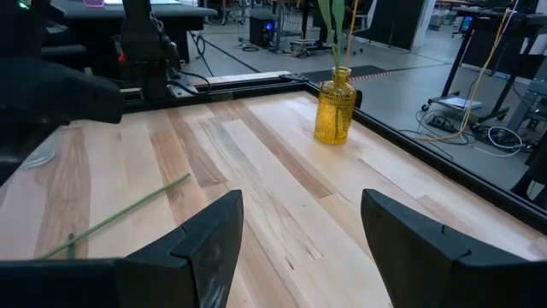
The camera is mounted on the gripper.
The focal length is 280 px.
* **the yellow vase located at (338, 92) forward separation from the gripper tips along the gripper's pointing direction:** 37.9 cm
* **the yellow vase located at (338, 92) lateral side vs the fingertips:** right
